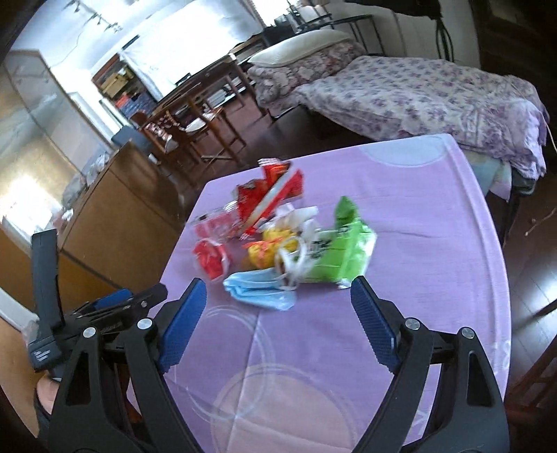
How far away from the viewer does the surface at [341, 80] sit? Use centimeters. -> 100.4 cm
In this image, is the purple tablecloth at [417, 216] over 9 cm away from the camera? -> yes
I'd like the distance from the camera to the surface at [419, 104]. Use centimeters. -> 49.6 cm
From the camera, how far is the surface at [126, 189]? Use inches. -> 34.8 in
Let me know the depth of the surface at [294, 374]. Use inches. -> 6.3 in
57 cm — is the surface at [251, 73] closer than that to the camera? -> no
